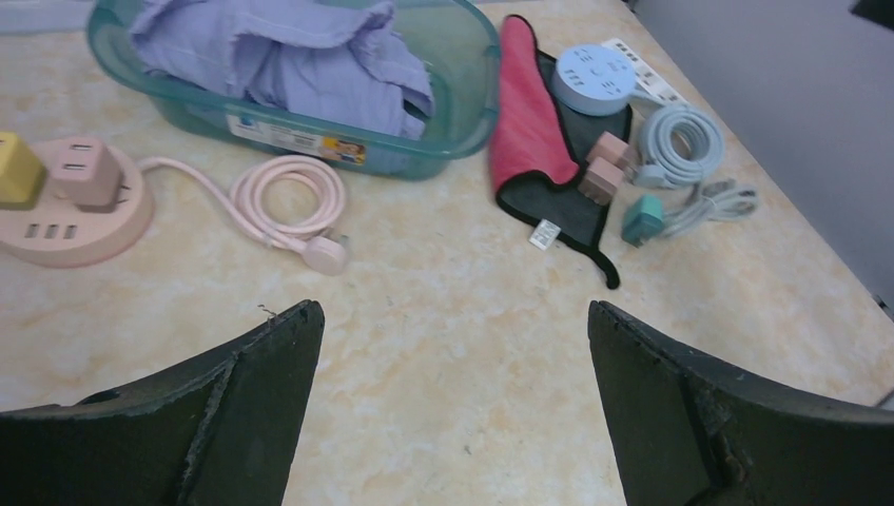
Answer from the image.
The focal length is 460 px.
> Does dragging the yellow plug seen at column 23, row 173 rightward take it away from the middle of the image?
No
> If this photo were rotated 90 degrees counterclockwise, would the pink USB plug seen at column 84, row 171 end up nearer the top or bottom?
Bottom
